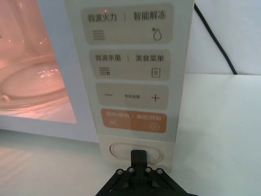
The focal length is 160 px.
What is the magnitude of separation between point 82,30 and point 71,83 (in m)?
0.047

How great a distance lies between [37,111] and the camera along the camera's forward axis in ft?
0.764

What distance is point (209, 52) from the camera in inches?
15.24

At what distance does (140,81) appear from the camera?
12.1 centimetres

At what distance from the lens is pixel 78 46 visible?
4.58 inches

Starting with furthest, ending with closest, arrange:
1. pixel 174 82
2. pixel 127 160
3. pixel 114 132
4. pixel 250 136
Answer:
pixel 250 136, pixel 127 160, pixel 114 132, pixel 174 82

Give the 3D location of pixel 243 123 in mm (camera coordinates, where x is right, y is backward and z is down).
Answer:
(182, -258, 37)

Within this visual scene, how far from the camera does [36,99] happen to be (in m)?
0.256

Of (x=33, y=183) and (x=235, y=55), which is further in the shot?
(x=235, y=55)

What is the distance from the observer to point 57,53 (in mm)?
123

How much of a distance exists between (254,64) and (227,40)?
0.294 feet

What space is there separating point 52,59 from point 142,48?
0.377 meters

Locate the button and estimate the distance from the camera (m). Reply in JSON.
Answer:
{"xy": [153, 154], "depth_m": 0.165}

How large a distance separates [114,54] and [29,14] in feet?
1.405

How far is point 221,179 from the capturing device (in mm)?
186

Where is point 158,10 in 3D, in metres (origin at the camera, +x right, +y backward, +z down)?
(0.015, -0.093, -0.053)

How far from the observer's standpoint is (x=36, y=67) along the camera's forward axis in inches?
14.48

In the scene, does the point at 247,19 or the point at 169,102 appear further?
the point at 247,19

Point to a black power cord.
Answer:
(214, 38)
